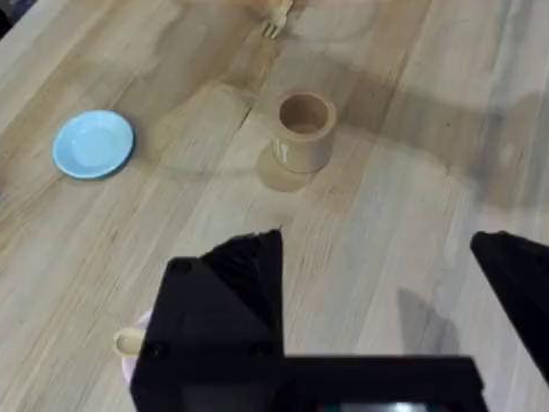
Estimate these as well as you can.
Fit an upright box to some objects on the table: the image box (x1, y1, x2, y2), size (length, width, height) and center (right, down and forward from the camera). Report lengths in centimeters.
- brown cup: [272, 90, 337, 174]; [5.9, 5.2, 5.8]; [2.8, -6.4, 39.1] cm

